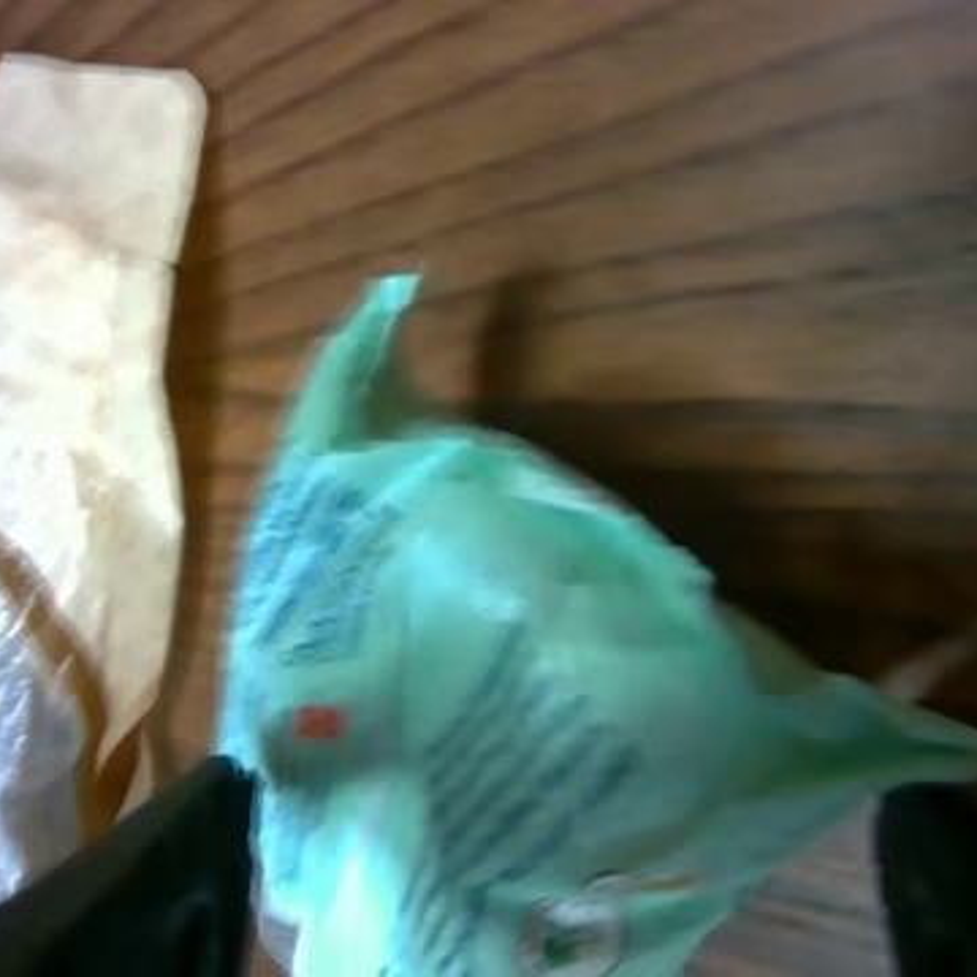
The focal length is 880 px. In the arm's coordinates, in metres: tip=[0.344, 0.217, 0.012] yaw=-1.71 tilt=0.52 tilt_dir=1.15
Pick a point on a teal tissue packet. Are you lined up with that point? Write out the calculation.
Teal tissue packet: at (546, 744)
Going straight down, the gripper lands at: (587, 807)
Error right in the picture ≈ 0.003 m
Error up in the picture ≈ 0.016 m
Picture right, in the arm's axes = (cos(yaw), sin(yaw)) = (cos(-1.71), sin(-1.71)) = (-0.139, -0.990)
Picture up, in the arm's axes = (-sin(yaw), cos(yaw)) = (0.990, -0.139)
Move = error right · picture right + error up · picture up = 0.003 · (-0.139, -0.990) + 0.016 · (0.990, -0.139) = (0.015, -0.005) m
New position = tip + move = (0.344, 0.217) + (0.015, -0.005) = (0.359, 0.212) m
Length of the move = √(0.015² + (-0.005)²) = 0.016 m
Lined up (within 0.02 m)? 0.016 < 0.02, so yes
